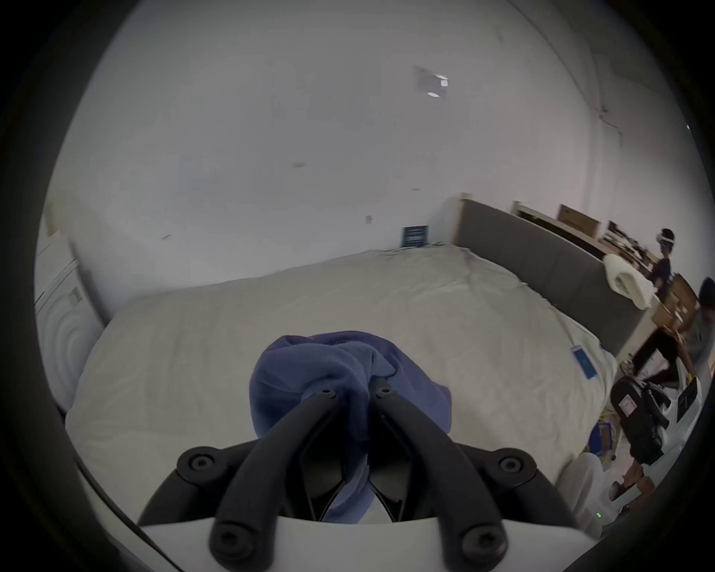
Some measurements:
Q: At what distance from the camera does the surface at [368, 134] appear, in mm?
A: 800
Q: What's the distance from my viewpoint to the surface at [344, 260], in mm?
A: 1027
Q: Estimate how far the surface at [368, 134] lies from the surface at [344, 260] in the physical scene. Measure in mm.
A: 620
